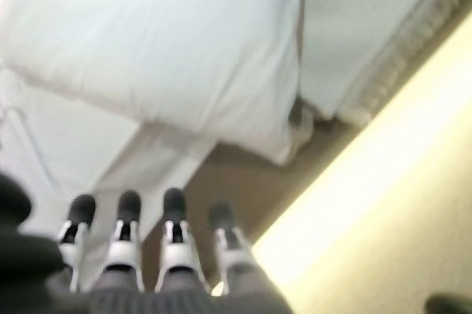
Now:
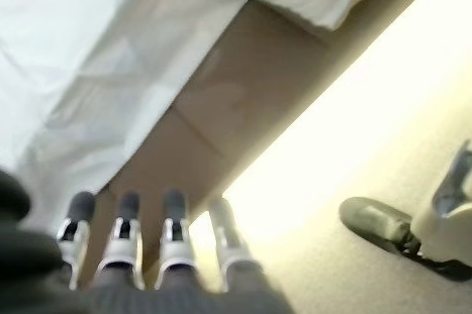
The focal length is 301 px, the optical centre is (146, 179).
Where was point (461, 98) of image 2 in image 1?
[408, 209]
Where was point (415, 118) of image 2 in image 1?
[372, 224]
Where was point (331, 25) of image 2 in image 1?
[282, 163]
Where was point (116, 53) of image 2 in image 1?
[125, 172]
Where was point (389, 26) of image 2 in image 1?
[331, 159]
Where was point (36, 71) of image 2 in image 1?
[66, 182]
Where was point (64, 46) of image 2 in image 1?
[87, 168]
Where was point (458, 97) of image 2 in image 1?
[406, 208]
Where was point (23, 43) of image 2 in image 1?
[58, 160]
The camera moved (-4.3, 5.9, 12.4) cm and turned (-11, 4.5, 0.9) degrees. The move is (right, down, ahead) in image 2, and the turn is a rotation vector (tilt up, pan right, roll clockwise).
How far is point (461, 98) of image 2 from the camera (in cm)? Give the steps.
Same point in image 1: (408, 209)
Lens distortion: too large to triangulate
Estimated depth ≈ 42.2 cm
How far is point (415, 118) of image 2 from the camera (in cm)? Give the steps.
Same point in image 1: (372, 224)
Lens distortion: small
With the camera's turn undone = (372, 224) rotated by (11, -4.5, -0.9) degrees = (335, 162)
Parallax in x = 335 - 415 = -80 px
Pixels from centre = 335 - 146 = 189 px
Depth = (focal length × move right - pixels from centre × move ahead) / parallax = (301 × (-4.3) - 189 × 12.4) / (-80) = (-1294.3 - 2343.6) / (-80) = -3637.9 / (-80) = 45.5 cm
